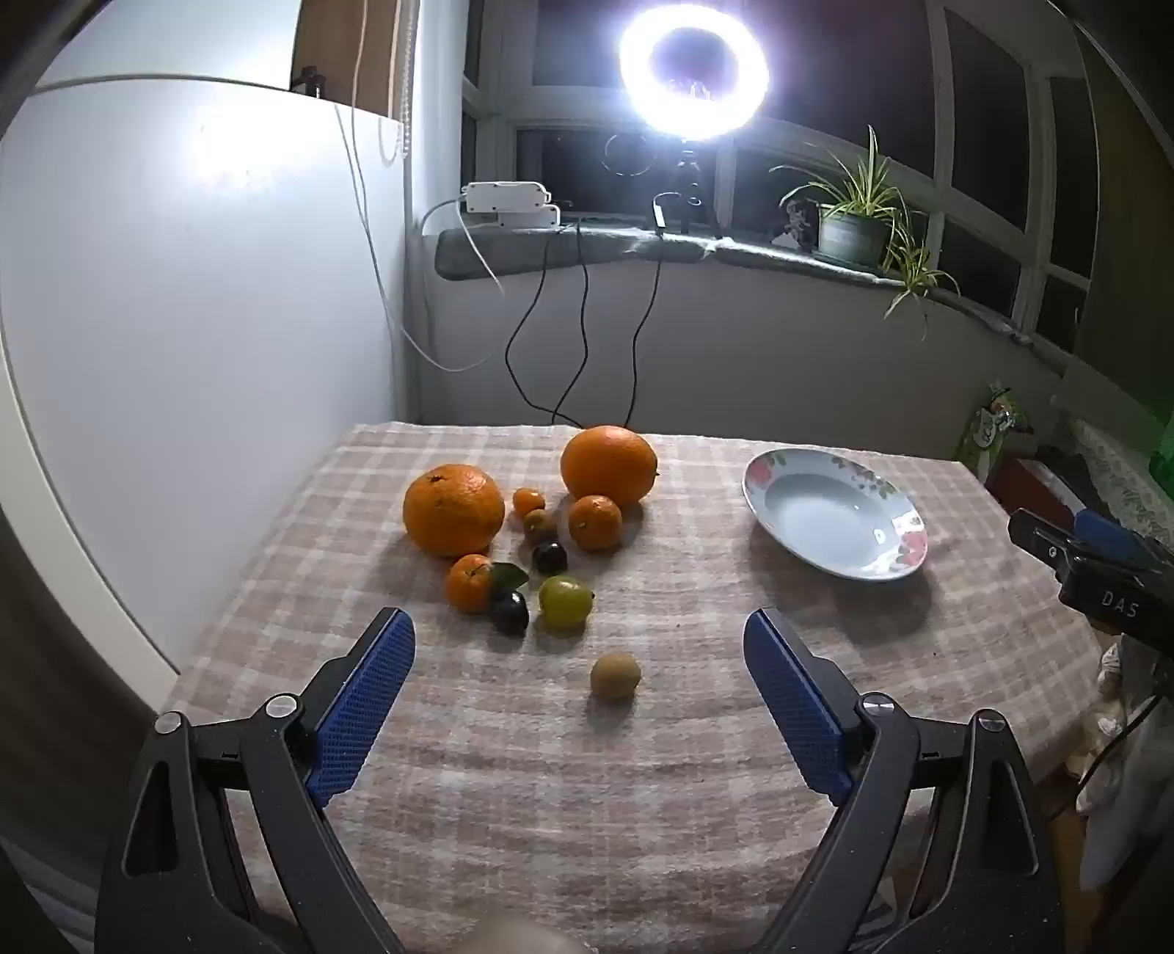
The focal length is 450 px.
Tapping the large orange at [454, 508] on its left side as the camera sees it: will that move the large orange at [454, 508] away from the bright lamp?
no
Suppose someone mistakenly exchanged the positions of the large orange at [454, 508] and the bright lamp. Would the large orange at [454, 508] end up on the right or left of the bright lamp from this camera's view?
right
